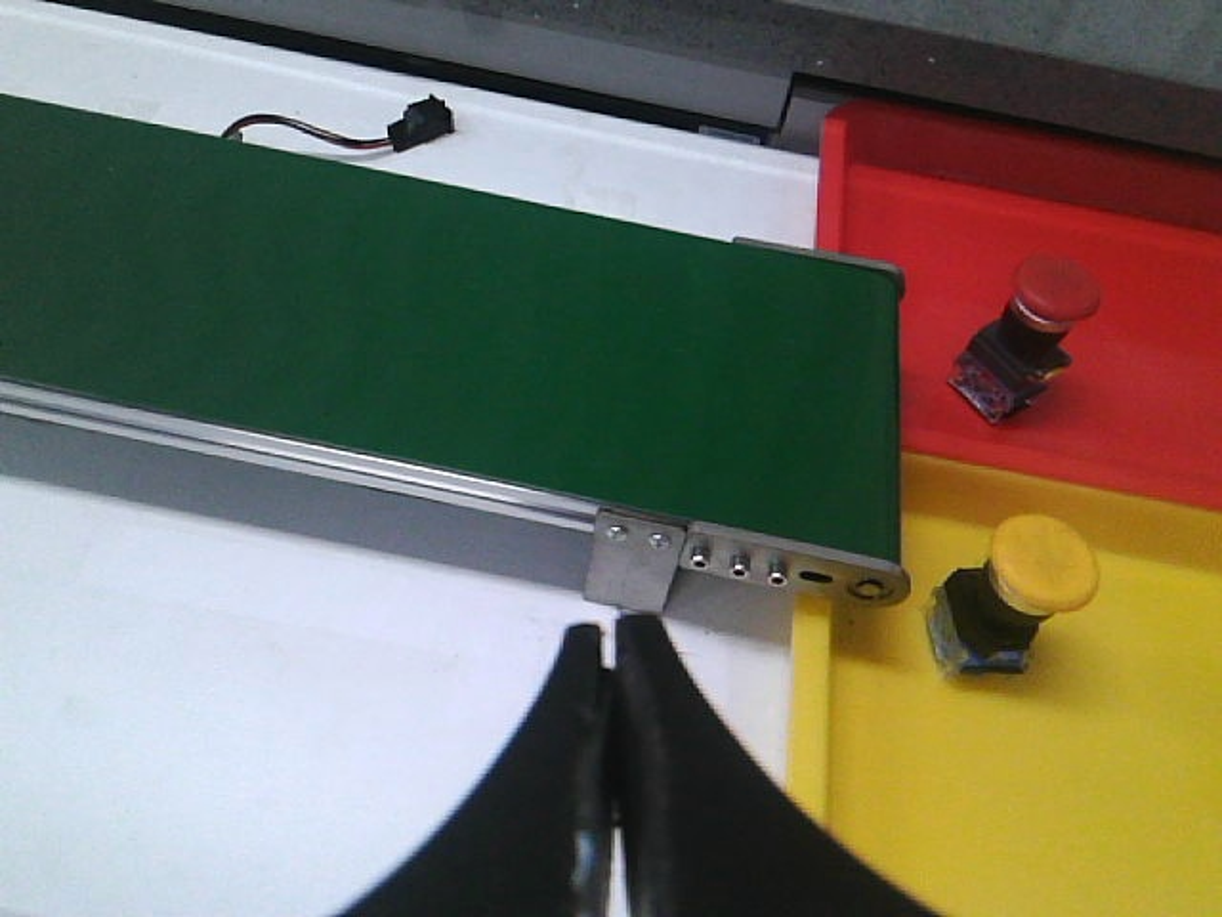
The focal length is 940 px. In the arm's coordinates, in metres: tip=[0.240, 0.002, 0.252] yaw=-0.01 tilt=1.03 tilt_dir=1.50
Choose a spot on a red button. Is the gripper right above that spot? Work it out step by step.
Red button: at (1054, 287)
Where the gripper would land: below the image
Gap right in the image: about 0.205 m
Gap up in the image: about 0.256 m
Image right, in the arm's axes = (cos(yaw), sin(yaw)) = (cos(-0.01), sin(-0.01)) = (1.000, -0.010)
Image up, in the arm's axes = (-sin(yaw), cos(yaw)) = (0.010, 1.000)
Move = gap right * image right + gap up * image up = 0.205 * (1.000, -0.010) + 0.256 * (0.010, 1.000) = (0.208, 0.254) m
New position = tip + move = (0.240, 0.002) + (0.208, 0.254) = (0.448, 0.256) m
Distance to move = sqrt(0.208^2 + 0.254^2) = 0.328 m
Lined up (within 0.02 m)? 0.328 >= 0.02, so no
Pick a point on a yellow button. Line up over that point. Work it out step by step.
Yellow button: at (1045, 572)
Where the gripper would land: below the image
Gap right in the image: about 0.164 m
Gap up in the image: about 0.119 m
Image right, in the arm's axes = (cos(yaw), sin(yaw)) = (cos(-0.01), sin(-0.01)) = (1.000, -0.010)
Image up, in the arm's axes = (-sin(yaw), cos(yaw)) = (0.010, 1.000)
Move = gap right * image right + gap up * image up = 0.164 * (1.000, -0.010) + 0.119 * (0.010, 1.000) = (0.165, 0.117) m
New position = tip + move = (0.240, 0.002) + (0.165, 0.117) = (0.405, 0.119) m
Distance to move = sqrt(0.165^2 + 0.117^2) = 0.202 m
Lined up to begin with (within 0.02 m)? 0.202 >= 0.02, so no
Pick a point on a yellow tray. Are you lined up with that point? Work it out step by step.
Yellow tray: at (1054, 788)
Where the gripper would land: below the image
Gap right in the image: about 0.186 m
Gap up in the image: about 0.069 m
Image right, in the arm's axes = (cos(yaw), sin(yaw)) = (cos(-0.01), sin(-0.01)) = (1.000, -0.010)
Image up, in the arm's axes = (-sin(yaw), cos(yaw)) = (0.010, 1.000)
Move = gap right * image right + gap up * image up = 0.186 * (1.000, -0.010) + 0.069 * (0.010, 1.000) = (0.187, 0.067) m
New position = tip + move = (0.240, 0.002) + (0.187, 0.067) = (0.427, 0.069) m
Distance to move = sqrt(0.187^2 + 0.067^2) = 0.199 m
Lined up (within 0.02 m)? 0.199 >= 0.02, so no
